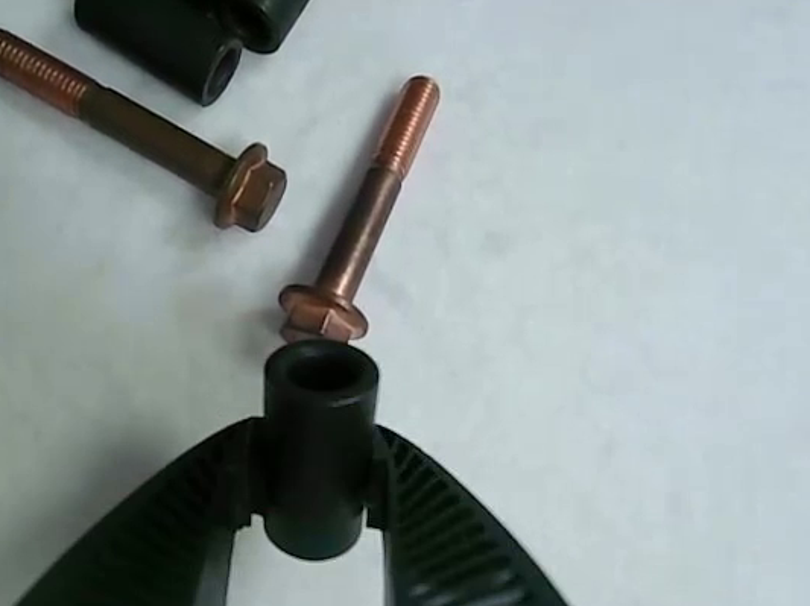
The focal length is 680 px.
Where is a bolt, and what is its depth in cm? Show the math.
Location: (248, 186)
Opposite edges: (17, 86), (279, 203)
Apparent span = √((279 − 17)² + (203 − 86)²) = 287 px
Real span ≈ 6.8 cm
Depth = focal length × real span / apparent span = 680 × 6.8 / 287 = 16.1 cm
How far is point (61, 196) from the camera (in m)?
0.162
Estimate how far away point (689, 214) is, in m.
0.186
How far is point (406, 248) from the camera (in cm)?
17.2
